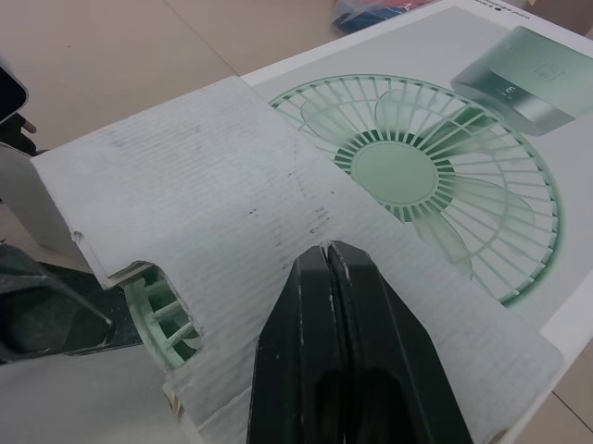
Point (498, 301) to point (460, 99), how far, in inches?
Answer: 3.6 in
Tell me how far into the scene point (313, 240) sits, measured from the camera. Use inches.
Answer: 4.3 in
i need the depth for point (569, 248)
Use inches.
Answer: 4.5 in
